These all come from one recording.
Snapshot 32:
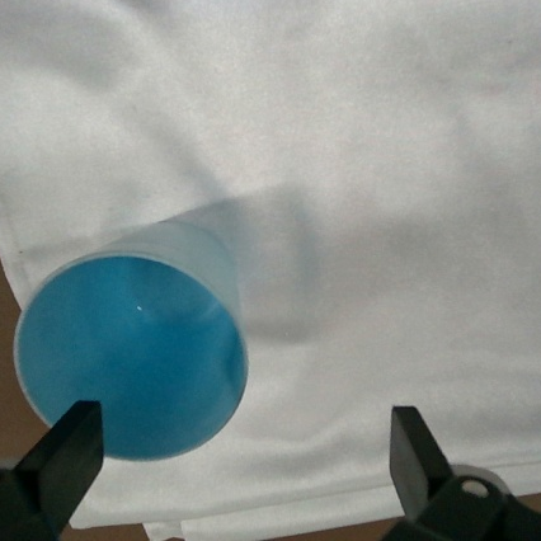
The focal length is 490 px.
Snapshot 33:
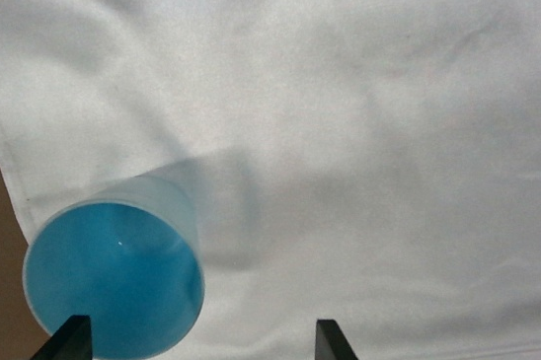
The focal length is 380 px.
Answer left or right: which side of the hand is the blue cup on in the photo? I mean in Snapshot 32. Left
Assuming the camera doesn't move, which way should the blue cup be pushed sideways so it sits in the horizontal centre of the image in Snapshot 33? Right
